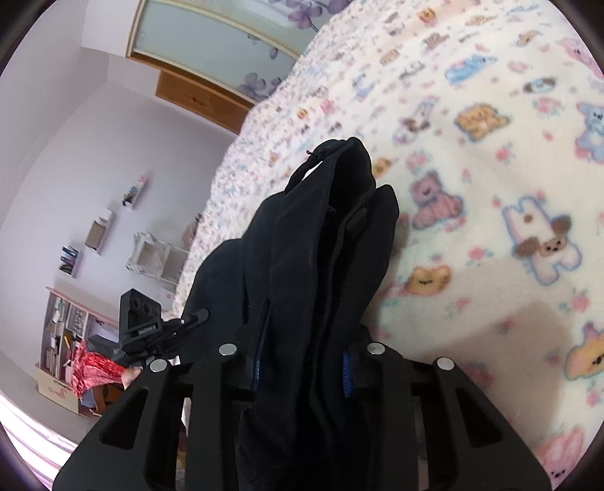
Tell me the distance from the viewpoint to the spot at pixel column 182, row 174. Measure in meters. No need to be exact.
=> approx. 2.60 m
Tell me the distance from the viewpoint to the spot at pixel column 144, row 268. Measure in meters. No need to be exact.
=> approx. 1.86 m
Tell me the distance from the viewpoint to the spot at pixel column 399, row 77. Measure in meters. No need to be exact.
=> approx. 0.18 m
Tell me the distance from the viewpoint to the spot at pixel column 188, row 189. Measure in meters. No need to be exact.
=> approx. 2.61 m
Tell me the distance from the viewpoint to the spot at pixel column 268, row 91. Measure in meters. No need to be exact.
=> approx. 1.98 m
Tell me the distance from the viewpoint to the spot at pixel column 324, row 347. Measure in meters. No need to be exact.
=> approx. 0.09 m
